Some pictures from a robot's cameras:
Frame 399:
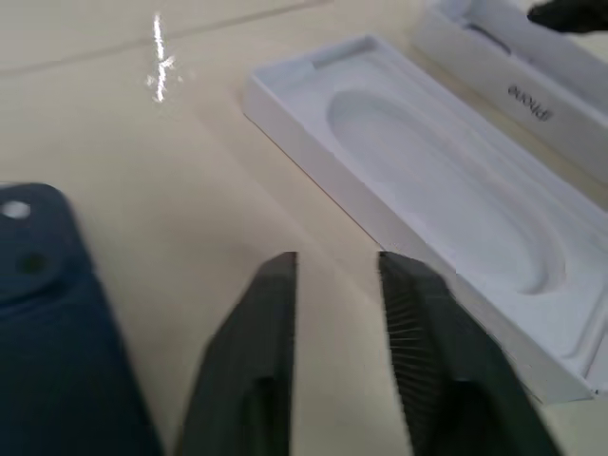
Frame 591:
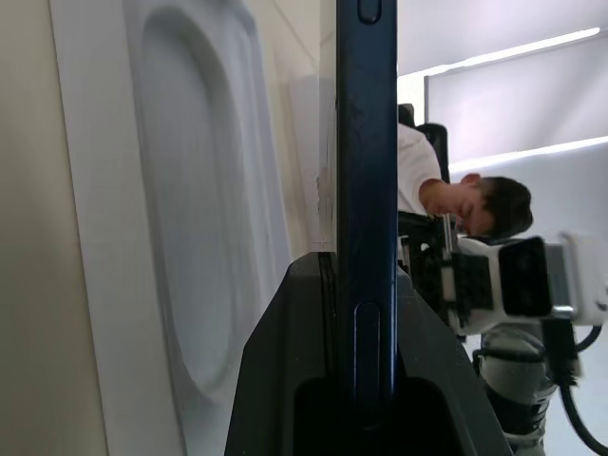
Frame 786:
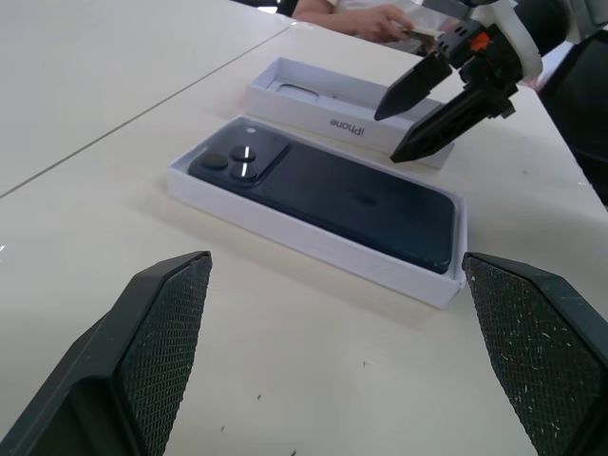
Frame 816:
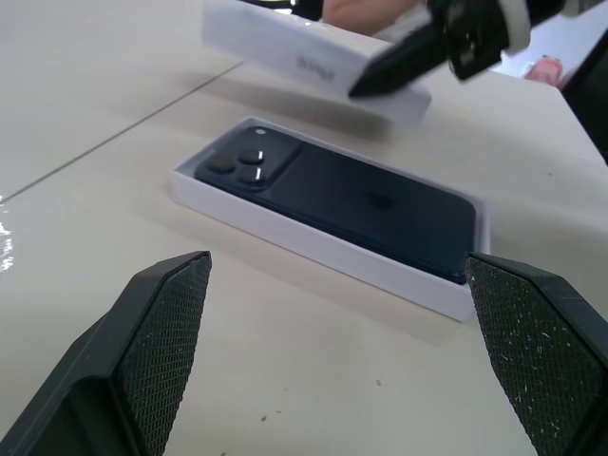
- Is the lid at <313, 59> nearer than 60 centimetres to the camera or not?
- yes
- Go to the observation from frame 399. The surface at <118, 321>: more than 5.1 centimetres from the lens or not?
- yes
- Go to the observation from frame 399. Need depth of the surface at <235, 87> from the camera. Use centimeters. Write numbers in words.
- eighteen centimetres
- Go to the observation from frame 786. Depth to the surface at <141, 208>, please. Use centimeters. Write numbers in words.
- twenty-one centimetres
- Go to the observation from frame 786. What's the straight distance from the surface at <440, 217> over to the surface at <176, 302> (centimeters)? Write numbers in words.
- nineteen centimetres
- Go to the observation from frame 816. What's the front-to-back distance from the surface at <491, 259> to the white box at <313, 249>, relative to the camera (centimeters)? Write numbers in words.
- ten centimetres
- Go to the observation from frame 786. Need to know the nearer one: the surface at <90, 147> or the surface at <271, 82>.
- the surface at <90, 147>
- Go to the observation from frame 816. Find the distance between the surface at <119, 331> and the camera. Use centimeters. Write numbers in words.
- six centimetres
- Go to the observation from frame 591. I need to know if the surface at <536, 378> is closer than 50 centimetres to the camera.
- yes
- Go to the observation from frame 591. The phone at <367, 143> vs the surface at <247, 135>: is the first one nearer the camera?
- yes
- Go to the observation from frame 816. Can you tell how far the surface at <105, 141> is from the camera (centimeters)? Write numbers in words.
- twenty-five centimetres
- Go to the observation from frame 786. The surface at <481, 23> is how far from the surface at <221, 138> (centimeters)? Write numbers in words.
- seventeen centimetres
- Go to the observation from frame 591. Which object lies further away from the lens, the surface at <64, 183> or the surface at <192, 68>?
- the surface at <192, 68>
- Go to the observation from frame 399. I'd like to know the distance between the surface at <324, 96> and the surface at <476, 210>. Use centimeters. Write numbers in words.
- nine centimetres
